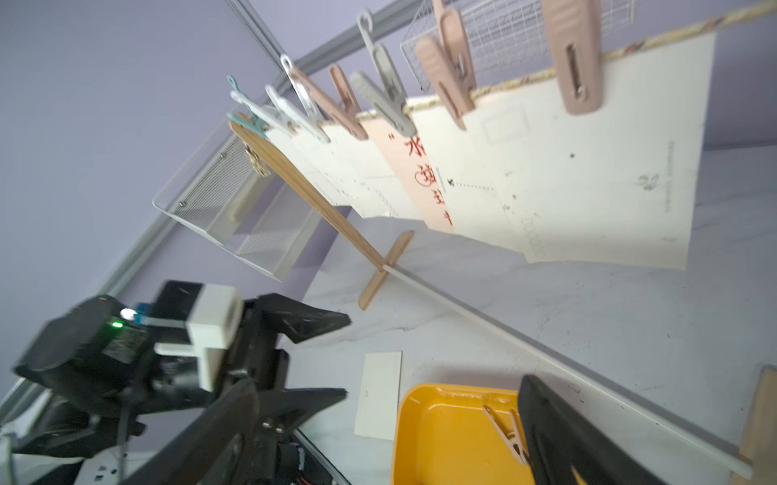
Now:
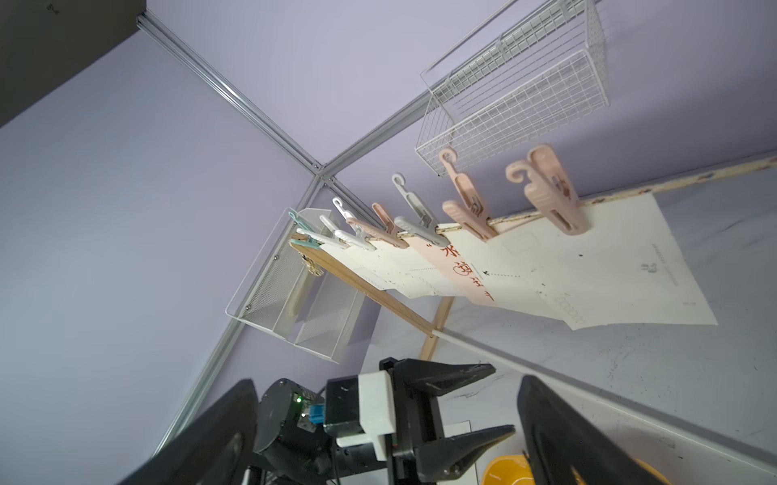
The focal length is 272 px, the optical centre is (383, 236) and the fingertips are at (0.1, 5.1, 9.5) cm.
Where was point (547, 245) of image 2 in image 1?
[537, 133]
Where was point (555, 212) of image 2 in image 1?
[571, 50]
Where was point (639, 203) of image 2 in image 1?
[690, 54]
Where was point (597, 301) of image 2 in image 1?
[569, 228]
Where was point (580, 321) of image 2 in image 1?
[539, 253]
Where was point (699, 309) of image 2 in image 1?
[676, 248]
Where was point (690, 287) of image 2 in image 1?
[681, 216]
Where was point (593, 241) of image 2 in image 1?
[598, 129]
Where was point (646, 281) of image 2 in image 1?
[634, 203]
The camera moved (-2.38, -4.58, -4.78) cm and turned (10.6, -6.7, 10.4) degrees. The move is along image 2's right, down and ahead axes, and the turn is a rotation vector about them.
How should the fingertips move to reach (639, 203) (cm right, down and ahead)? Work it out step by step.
Same point in image 1: (690, 54)
Lens distortion: small
Corrected for the turn = (690, 54) rotated by (-10.6, 6.7, -10.4) degrees = (690, 47)
Parallax in y = 47 - 203 = -156 px
Pixels from centre = 47 - 236 = -189 px
Depth = (focal length × move down - pixels from centre × move ahead) / parallax = (272 × (-4.58) - (-189) × (-4.78)) / (-156) = (-1245.76 - 903.42) / (-156) = -2149.18 / (-156) = 13.8 cm
Right of the camera ≈ 13.0 cm
Down from the camera ≈ -1.5 cm
Offset = (right, down, depth) - fingertips = (13.0, -1.5, 13.8) - (0.1, 5.1, 9.5) = (12.9, -6.6, 4.3) cm
Is that point where the fingertips would close? no
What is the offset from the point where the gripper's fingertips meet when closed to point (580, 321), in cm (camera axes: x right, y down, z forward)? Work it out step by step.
Same point in image 1: (539, 253)
Lens distortion: small, but non-square pixels can throw off triangulation
Depth by eye ≈ 25.1 cm
Right of the camera ≈ 18.2 cm
Down from the camera ≈ 7.3 cm
Offset = (right, down, depth) - fingertips = (18.2, 7.3, 25.1) - (0.1, 5.1, 9.5) = (18.1, 2.2, 15.6) cm
Is that point where the fingertips would close? no
